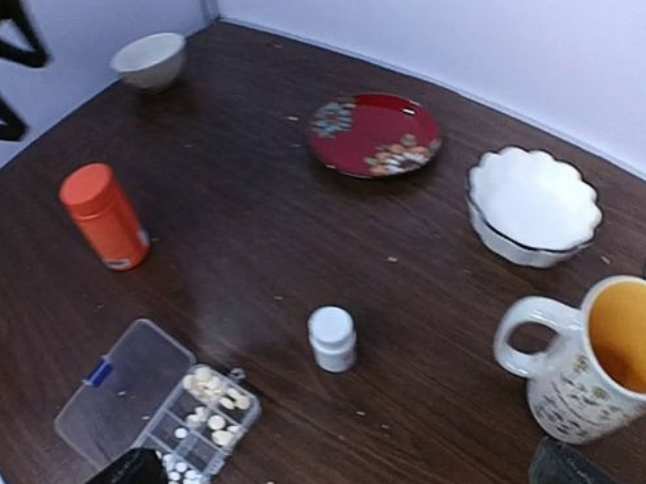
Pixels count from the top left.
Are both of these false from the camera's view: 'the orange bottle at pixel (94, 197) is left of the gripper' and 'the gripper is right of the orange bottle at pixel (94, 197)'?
no
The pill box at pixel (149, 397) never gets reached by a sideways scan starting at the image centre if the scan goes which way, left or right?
right
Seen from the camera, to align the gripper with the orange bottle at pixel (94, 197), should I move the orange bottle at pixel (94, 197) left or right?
right
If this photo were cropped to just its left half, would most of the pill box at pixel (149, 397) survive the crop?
yes
